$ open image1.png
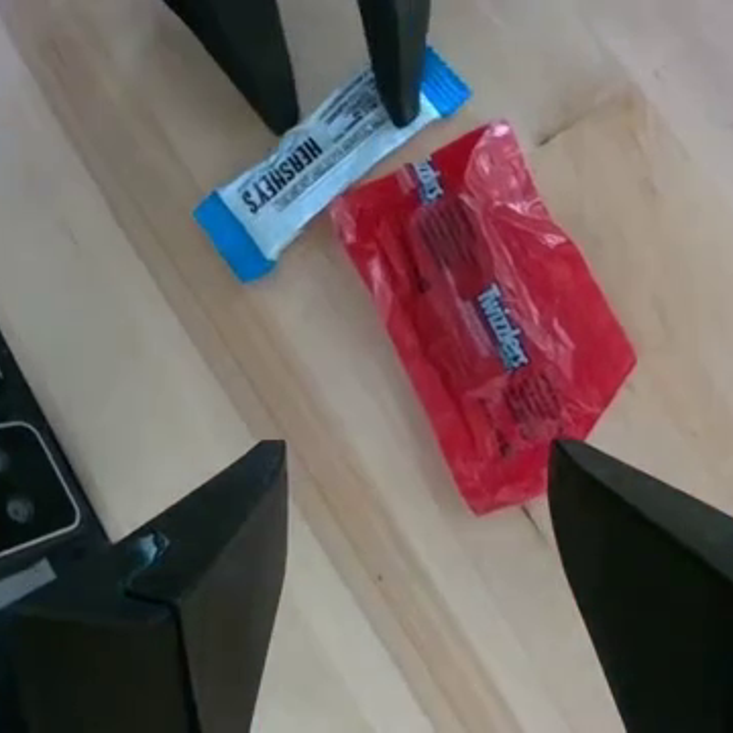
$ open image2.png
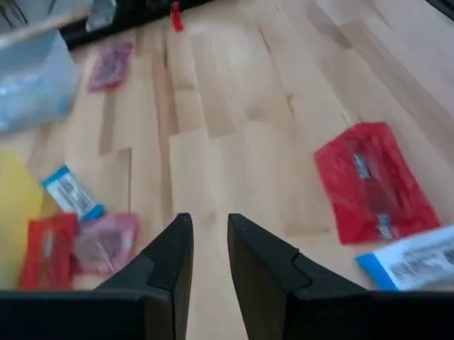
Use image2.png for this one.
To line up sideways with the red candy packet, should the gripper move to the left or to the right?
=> Right
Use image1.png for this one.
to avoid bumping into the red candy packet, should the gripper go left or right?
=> Left
